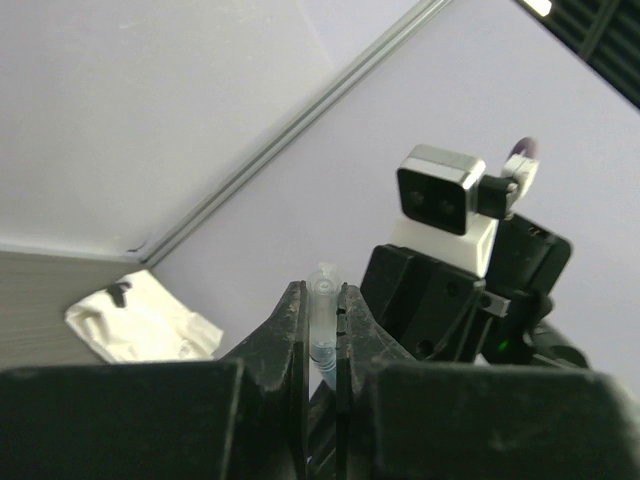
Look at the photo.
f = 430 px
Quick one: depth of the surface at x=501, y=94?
811 mm

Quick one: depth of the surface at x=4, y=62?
470 mm

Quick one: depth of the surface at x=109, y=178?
713 mm

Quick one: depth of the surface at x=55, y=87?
530 mm

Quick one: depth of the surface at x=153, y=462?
30 mm

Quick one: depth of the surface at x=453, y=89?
839 mm

